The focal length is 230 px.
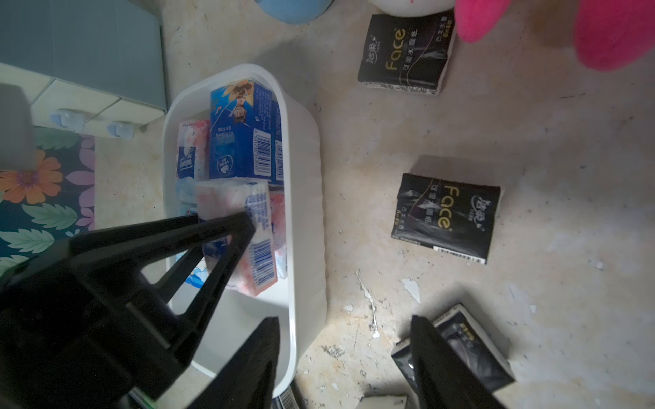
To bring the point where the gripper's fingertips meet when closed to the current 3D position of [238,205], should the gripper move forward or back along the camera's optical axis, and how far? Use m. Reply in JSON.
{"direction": "forward", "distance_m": 0.055}

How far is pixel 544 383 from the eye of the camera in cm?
14.7

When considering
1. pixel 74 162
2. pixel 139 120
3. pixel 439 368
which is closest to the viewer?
pixel 439 368

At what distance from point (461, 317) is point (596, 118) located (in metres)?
0.137

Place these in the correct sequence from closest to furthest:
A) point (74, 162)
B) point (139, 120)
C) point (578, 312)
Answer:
1. point (578, 312)
2. point (139, 120)
3. point (74, 162)

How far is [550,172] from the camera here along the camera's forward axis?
144 millimetres

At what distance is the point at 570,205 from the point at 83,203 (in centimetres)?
80.0

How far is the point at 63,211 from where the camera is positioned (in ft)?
1.618

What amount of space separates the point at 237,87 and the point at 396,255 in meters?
0.178

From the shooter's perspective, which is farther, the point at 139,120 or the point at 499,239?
the point at 139,120

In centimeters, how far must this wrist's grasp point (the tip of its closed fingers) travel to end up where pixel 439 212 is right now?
9.8

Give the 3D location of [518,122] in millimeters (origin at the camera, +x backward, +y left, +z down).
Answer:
(-150, -120, -48)

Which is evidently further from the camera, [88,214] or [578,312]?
[88,214]

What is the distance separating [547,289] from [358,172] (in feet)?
0.489

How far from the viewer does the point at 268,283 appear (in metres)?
0.174

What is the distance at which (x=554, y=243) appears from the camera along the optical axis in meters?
0.143

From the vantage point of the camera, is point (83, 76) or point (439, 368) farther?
point (83, 76)

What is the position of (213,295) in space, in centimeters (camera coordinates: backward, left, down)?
(-13.4, 7.1, 5.2)

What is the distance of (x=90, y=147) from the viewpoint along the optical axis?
51.9 centimetres

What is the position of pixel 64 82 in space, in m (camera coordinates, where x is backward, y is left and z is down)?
(-0.246, 0.291, -0.118)

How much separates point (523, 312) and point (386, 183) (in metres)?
0.123

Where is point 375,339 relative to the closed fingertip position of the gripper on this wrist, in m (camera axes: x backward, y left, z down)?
(-0.105, -0.035, 0.063)

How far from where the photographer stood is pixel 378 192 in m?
0.196

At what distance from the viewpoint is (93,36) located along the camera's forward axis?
26.9cm

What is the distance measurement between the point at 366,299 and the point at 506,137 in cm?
15.7

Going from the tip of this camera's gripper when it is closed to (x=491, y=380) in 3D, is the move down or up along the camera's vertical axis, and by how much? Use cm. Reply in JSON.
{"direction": "down", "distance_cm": 5.4}

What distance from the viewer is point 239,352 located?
72mm
